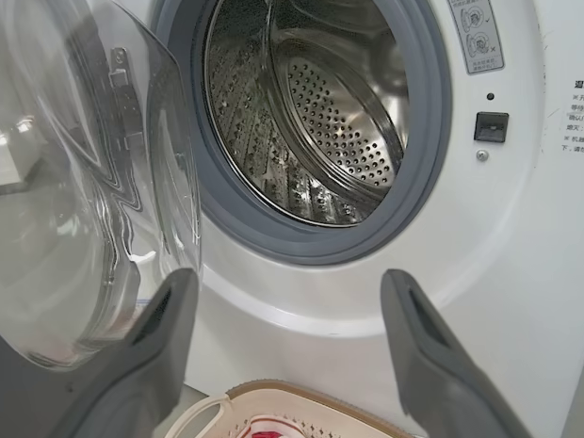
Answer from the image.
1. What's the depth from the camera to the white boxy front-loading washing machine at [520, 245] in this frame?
361mm
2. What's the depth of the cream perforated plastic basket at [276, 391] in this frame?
571mm
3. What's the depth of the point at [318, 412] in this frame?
550mm
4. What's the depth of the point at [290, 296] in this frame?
543mm
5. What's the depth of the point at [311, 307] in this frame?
530mm
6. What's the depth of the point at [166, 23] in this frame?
484mm
